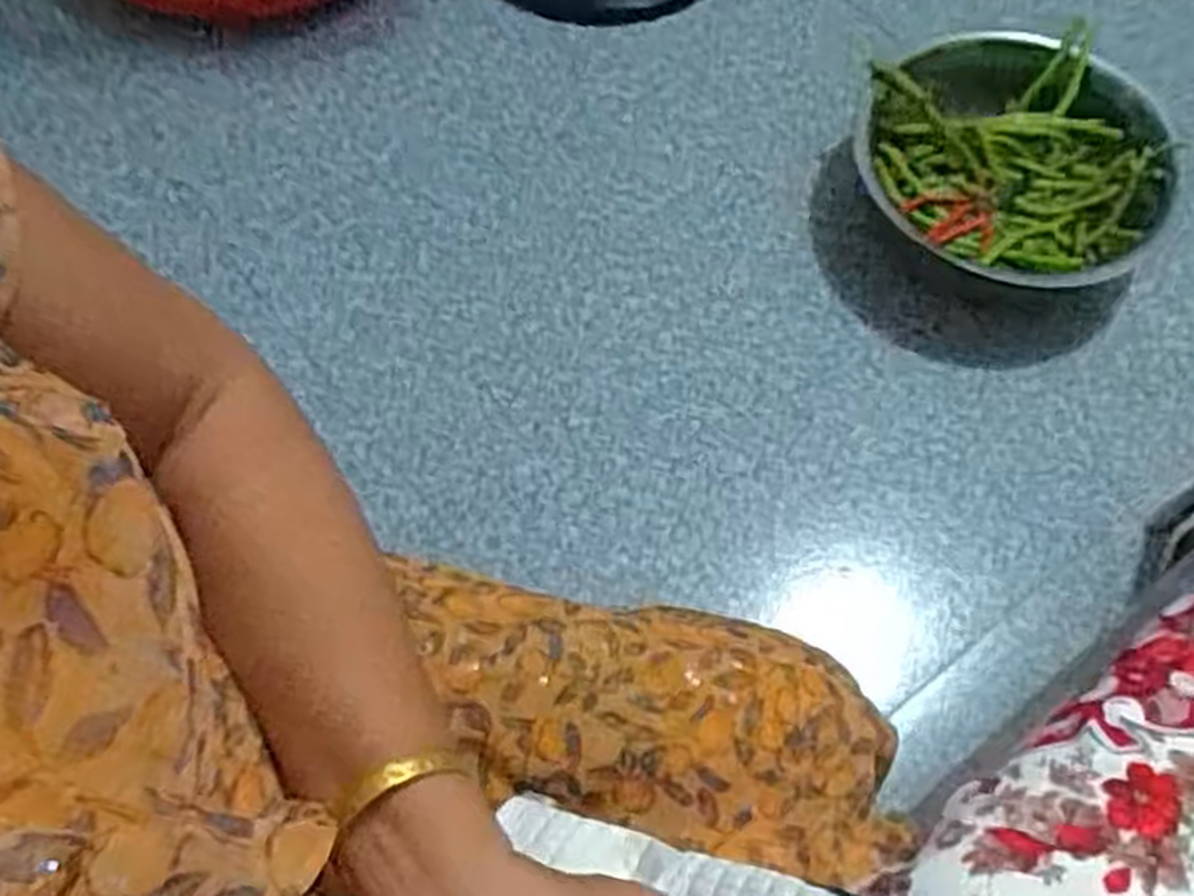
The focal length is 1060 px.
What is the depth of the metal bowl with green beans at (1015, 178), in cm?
107.2
